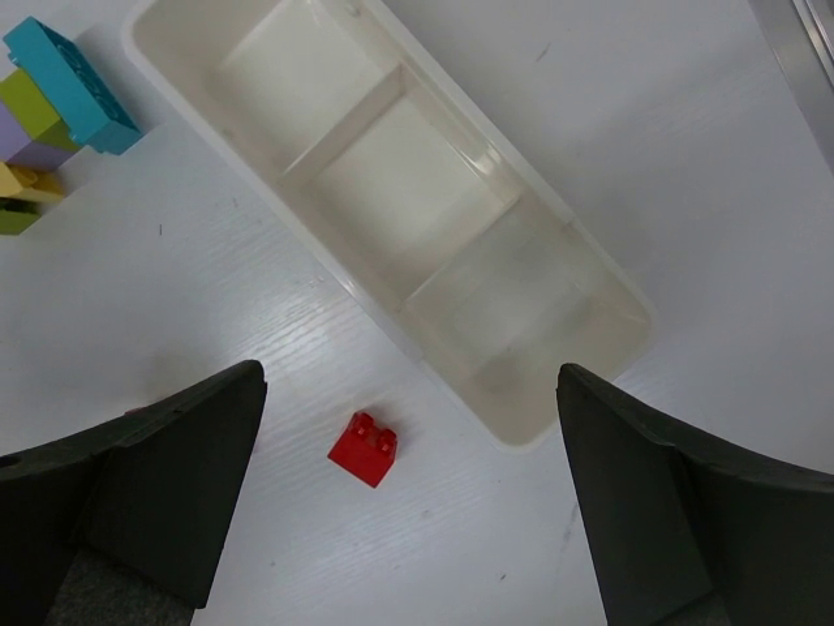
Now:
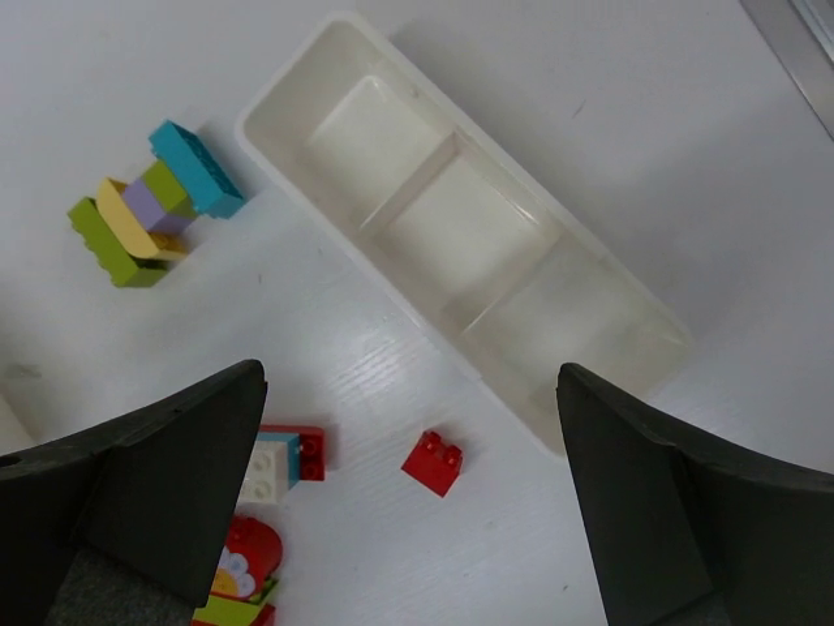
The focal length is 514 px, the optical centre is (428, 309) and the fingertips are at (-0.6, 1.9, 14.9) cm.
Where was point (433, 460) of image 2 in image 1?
[364, 446]
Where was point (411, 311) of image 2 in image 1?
[343, 275]
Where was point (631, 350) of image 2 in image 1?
[587, 327]
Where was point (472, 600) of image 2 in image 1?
[403, 594]
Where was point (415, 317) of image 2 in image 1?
[347, 283]
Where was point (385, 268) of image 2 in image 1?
[313, 223]
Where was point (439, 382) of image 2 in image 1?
[373, 358]
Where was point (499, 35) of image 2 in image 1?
out of view
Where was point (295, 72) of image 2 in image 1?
out of view
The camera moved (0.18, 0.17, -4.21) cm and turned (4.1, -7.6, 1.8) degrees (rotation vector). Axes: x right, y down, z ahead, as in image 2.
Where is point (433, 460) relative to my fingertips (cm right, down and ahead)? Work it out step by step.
Same point in image 1: (364, 446)
Lens distortion: small
Corrected for the turn = (364, 446) rotated by (-4.1, 7.6, -1.8) degrees = (437, 486)
Disparity in y = 486 - 460 = 26 px
Pixels from centre = 486 - 309 = 177 px
Depth = (focal length × move down - pixels from centre × move ahead) / disparity = (514 × 0.17 - 177 × (-4.21)) / 26 = (87.38 - (-745.17)) / 26 = 832.55 / 26 = 32.0 cm
Right of the camera = (x - centre x) × depth / focal length = (433 - 428) × 32.0 / 514 = 0.3 cm
Down from the camera = (y - centre y) × depth / focal length = (460 - 309) × 32.0 / 514 = 9.4 cm
From the fingertips = (right, down, depth) - fingertips = (0.3, 9.4, 32.0) - (-0.6, 1.9, 14.9) = (0.9, 7.5, 17.1) cm
Between the fingers? no
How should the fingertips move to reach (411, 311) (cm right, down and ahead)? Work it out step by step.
Same point in image 1: (343, 275)
Lens distortion: small
Corrected for the turn = (343, 275) rotated by (-4.1, 7.6, -1.8) degrees = (412, 314)
Disparity in y = 314 - 311 = 3 px, too small to triangulate
Estimated depth ≈ 27.7 cm
Right of the camera = (x - centre x) × depth / focal length = (411 - 428) × 27.7 / 514 = -0.9 cm
Down from the camera = (y - centre y) × depth / focal length = (311 - 309) × 27.7 / 514 = 0.1 cm
From the fingertips = (right, down, depth) - fingertips = (-0.9, 0.1, 27.7) - (-0.6, 1.9, 14.9) = (-0.3, -1.8, 12.8) cm
Between the fingers? no
